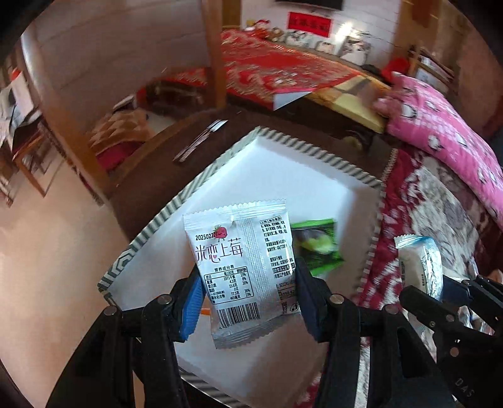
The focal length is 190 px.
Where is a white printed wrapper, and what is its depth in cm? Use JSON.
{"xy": [241, 244], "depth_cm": 10.4}
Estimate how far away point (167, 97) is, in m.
0.956
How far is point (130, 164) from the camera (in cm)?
30.0
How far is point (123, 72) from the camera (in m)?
0.195
